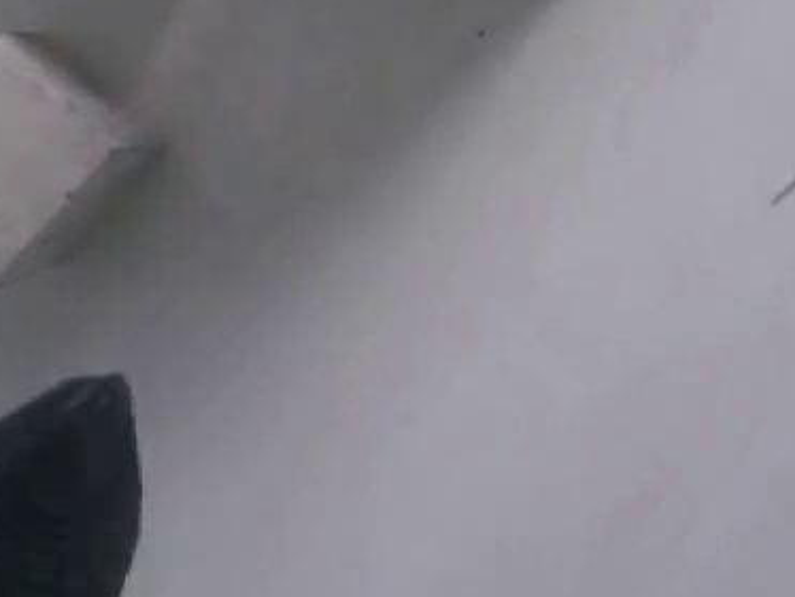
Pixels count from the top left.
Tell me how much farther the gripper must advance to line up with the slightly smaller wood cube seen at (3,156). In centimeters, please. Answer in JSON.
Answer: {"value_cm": 10.4}
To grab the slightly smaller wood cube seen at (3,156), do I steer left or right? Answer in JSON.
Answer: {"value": "left"}
